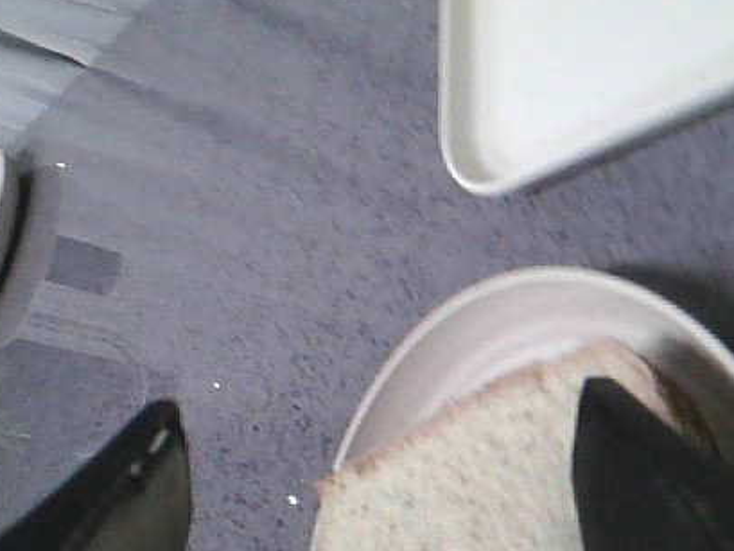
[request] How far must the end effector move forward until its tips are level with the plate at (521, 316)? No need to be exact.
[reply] 6 in
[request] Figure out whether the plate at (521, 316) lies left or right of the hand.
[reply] right
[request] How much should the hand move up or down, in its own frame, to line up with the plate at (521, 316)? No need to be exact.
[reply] down by 2 in
